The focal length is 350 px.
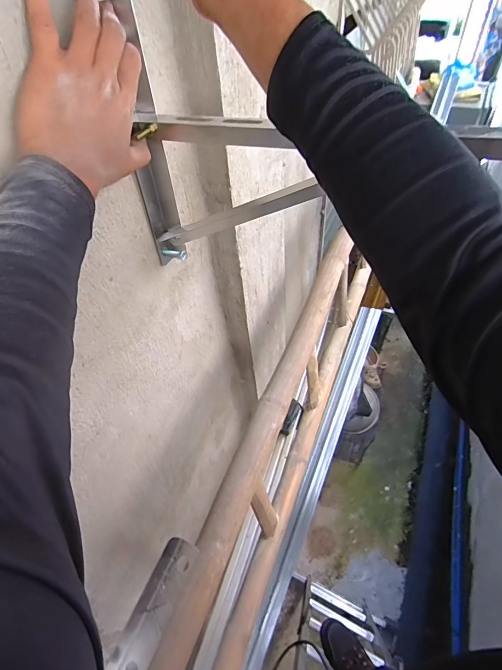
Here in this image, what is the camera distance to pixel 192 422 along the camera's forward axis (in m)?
0.768

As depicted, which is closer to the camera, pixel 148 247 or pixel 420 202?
pixel 420 202

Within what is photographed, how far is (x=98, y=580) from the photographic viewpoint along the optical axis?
576 mm

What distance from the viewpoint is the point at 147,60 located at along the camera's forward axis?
1.314ft

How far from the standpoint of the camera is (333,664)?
1.090 meters

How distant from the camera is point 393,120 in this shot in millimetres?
229

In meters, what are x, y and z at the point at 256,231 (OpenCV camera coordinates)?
(0.011, -0.204, 0.692)

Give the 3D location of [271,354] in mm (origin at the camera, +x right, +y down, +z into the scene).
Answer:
(58, 56, 1020)

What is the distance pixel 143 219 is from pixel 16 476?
36.3cm

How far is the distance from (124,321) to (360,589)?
2.277 m

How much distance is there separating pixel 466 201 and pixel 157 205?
0.373m

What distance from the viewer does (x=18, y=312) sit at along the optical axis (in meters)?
0.194

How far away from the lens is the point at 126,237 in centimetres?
43.5

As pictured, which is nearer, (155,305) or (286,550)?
(155,305)

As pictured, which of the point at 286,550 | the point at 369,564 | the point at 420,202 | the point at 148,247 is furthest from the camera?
the point at 369,564

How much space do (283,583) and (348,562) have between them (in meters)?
0.749

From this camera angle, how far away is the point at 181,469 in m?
0.776

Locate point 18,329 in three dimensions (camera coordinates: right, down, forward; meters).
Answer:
(-0.124, -0.003, 0.189)

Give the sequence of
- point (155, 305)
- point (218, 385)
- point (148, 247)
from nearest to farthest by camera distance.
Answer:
point (148, 247) → point (155, 305) → point (218, 385)

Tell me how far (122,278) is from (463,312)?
38.2cm

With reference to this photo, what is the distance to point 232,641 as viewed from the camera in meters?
0.652

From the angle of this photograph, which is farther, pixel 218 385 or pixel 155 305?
pixel 218 385

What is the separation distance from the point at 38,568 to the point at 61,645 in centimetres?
2.8
